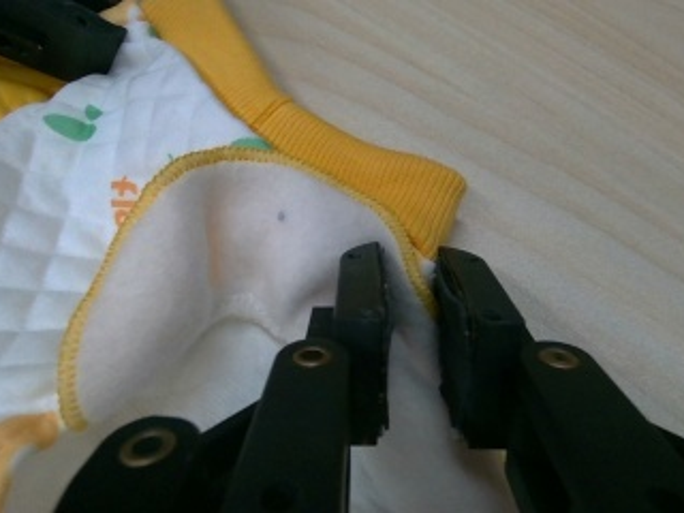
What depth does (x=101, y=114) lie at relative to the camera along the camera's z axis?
0.11m

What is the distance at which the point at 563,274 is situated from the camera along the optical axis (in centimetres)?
11.2

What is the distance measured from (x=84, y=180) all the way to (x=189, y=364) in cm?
4.6

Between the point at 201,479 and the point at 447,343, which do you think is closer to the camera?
the point at 201,479

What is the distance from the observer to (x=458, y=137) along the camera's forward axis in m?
0.13

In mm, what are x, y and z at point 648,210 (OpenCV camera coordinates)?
(79, -12, 114)

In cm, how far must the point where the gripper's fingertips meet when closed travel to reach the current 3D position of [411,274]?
2.4

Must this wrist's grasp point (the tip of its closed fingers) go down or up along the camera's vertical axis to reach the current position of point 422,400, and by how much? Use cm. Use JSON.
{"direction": "down", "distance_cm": 2.1}

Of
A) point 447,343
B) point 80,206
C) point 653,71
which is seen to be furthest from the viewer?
point 653,71

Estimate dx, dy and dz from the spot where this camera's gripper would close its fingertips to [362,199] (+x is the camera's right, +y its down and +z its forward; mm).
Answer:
(-11, -17, -21)

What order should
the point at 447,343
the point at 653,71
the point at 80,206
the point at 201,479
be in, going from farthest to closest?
the point at 653,71
the point at 80,206
the point at 447,343
the point at 201,479

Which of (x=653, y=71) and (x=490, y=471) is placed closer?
(x=490, y=471)

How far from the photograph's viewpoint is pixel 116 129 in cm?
10.7

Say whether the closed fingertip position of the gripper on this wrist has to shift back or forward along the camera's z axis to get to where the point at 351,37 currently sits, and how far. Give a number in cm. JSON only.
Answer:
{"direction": "forward", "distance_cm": 3.7}

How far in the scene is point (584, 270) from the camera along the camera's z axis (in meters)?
0.11

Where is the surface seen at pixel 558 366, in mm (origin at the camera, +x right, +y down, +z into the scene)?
(30, 15, 63)

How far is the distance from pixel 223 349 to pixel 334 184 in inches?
1.63

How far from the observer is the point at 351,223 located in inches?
3.59

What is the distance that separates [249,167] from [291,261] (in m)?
0.02

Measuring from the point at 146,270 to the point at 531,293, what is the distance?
86mm

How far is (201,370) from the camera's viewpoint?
9.7cm

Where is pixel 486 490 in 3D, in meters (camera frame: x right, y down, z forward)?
(0.031, 0.051, 0.099)

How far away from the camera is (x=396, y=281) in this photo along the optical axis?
8.9 centimetres

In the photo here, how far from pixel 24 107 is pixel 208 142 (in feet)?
0.16

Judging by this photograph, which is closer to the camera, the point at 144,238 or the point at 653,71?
the point at 144,238

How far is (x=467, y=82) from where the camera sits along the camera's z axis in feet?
0.45

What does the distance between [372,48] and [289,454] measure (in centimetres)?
12.9
